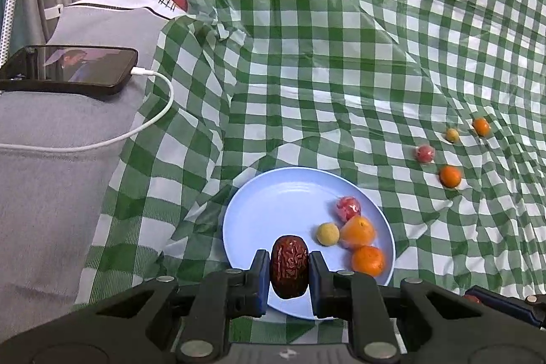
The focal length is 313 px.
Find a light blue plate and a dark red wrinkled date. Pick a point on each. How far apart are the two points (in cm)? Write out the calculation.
Light blue plate: pixel (270, 213), depth ≈ 37.6 cm
Dark red wrinkled date: pixel (290, 271), depth ≈ 13.2 cm
Gap in the image plane ≈ 2.3 cm
Depth gap = 37.6 - 13.2 = 24.4 cm
Straight-line distance = √(gap in the image plane² + depth gap²) = √(2.3² + 24.4²) = 24.5 cm
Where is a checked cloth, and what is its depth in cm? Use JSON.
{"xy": [384, 49], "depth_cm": 54.0}
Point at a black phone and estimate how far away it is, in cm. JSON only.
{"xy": [66, 70], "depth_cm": 23.8}
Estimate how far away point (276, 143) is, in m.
0.466
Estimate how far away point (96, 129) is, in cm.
23.1
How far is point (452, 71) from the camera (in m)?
0.646
